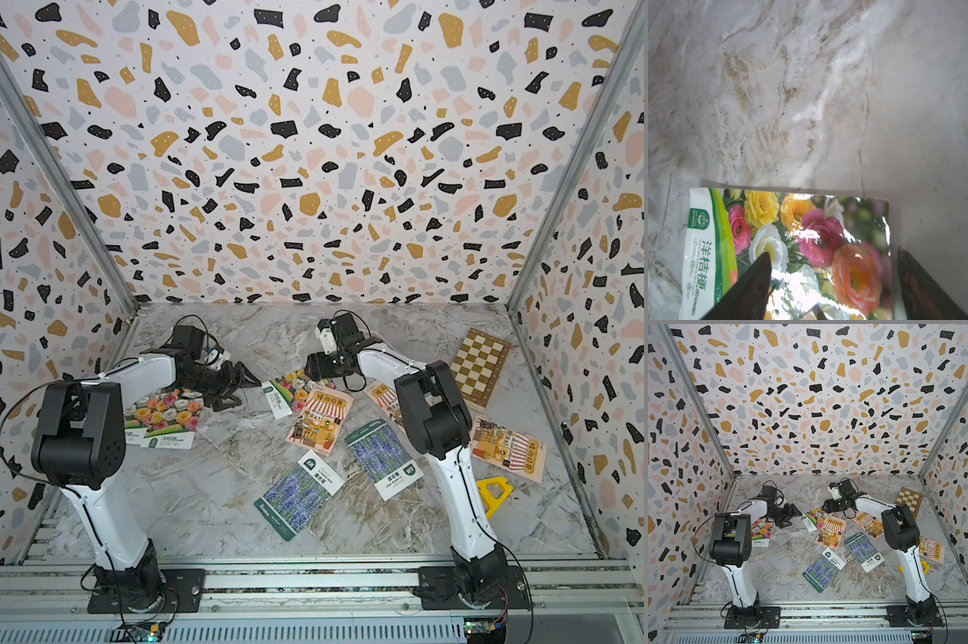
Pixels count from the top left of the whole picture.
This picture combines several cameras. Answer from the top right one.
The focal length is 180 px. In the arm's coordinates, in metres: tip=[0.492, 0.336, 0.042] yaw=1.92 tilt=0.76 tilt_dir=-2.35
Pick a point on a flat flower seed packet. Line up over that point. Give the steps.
Flat flower seed packet: pixel (804, 235)
Going straight down, the gripper lands at: (845, 253)
Offset right in the picture: about -0.029 m
Offset up in the picture: about 0.007 m
Picture right, in the arm's axes = (cos(yaw), sin(yaw)) = (cos(1.92), sin(1.92)) = (-0.342, 0.940)
Picture up, in the arm's axes = (-sin(yaw), cos(yaw)) = (-0.940, -0.342)
Move = offset right * picture right + offset up * picture up = -0.029 * (-0.342, 0.940) + 0.007 * (-0.940, -0.342) = (0.003, -0.030) m
Target = tip + move = (0.492, 0.336) + (0.003, -0.030) = (0.495, 0.306) m
Length of the move = sqrt(0.003^2 + (-0.030)^2) = 0.030 m
Lined up before moving (within 0.02 m)? 0.030 >= 0.02, so no
